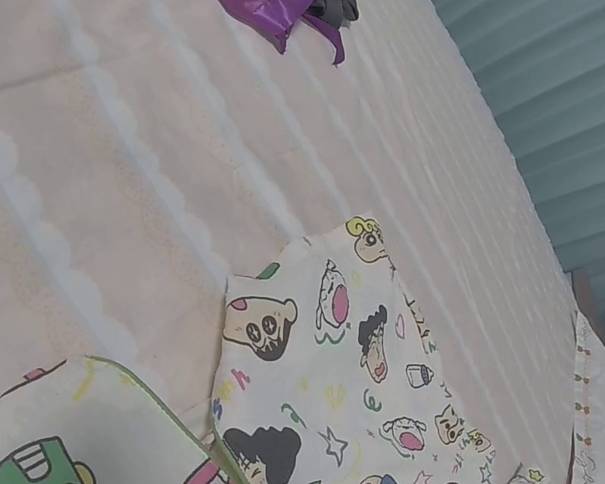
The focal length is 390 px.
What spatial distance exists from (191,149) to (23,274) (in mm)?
134

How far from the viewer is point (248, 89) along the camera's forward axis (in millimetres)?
327

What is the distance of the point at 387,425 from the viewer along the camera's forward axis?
28.5cm

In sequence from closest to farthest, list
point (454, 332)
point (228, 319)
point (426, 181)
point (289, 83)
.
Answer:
point (228, 319) < point (289, 83) < point (454, 332) < point (426, 181)

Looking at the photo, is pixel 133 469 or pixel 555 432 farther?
pixel 555 432

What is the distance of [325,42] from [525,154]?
46.73 inches

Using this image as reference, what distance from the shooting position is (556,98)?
1201mm

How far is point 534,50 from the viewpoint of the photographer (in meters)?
1.181

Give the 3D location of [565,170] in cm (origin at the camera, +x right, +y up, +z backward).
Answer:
(95.6, 30.8, -128.0)

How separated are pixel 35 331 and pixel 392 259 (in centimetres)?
30.7

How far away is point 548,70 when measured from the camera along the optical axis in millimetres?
1181

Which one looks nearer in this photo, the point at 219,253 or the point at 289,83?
the point at 219,253

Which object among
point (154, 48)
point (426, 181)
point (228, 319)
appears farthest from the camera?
point (426, 181)

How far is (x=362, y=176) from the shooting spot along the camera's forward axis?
1.310ft

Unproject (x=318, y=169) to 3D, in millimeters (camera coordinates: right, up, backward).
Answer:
(13, 64, -350)

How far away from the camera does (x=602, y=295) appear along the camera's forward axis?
56.00 inches

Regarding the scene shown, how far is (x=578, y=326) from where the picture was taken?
0.955 m

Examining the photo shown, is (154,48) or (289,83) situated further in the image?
(289,83)

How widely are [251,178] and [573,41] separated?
138.9 cm

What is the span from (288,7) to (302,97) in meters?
0.091

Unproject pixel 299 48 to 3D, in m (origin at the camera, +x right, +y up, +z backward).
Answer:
(-0.006, 0.209, -0.414)

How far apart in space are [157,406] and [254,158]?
0.194 meters

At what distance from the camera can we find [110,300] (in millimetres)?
188
